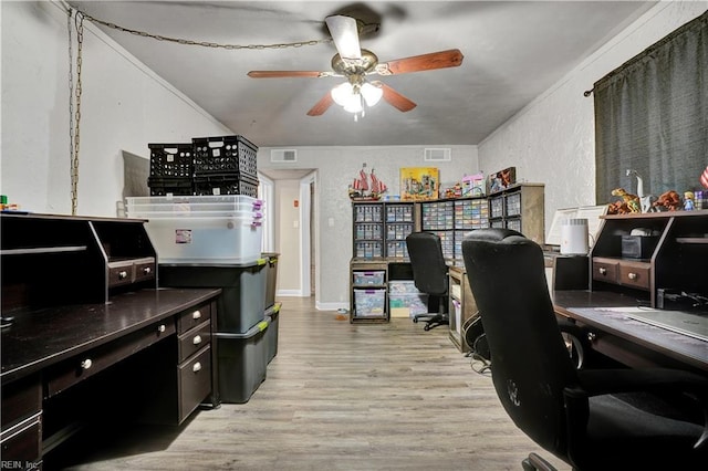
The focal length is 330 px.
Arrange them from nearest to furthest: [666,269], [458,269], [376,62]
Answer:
[666,269]
[376,62]
[458,269]

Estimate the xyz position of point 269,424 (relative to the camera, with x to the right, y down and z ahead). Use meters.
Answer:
(-0.51, 1.14, 2.00)

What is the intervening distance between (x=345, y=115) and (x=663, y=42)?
260 centimetres

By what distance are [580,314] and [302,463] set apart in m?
1.48

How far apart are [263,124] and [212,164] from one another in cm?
184

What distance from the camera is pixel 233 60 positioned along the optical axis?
2.54 m

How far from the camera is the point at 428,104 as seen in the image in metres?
3.44

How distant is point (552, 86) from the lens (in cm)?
302

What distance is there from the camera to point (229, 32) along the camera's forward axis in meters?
2.20

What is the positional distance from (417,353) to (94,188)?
2.91 meters

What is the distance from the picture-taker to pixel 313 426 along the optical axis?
6.46 feet

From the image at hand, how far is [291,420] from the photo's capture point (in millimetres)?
2029

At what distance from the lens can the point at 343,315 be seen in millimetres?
4621

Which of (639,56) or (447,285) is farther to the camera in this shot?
(447,285)

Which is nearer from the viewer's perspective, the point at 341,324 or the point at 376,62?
the point at 376,62

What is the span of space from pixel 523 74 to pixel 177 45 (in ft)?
8.94

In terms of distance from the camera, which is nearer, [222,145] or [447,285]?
[222,145]

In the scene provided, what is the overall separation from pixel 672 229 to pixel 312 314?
402 centimetres

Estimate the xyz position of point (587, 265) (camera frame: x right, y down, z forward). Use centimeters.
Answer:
(139, 18, 197)

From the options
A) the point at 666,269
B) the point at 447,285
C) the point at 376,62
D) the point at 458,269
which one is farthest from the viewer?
the point at 447,285

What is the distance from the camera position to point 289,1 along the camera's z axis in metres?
1.90

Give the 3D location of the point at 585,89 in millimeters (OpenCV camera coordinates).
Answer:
(1840, -1164, 2631)

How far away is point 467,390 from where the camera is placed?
94.4 inches
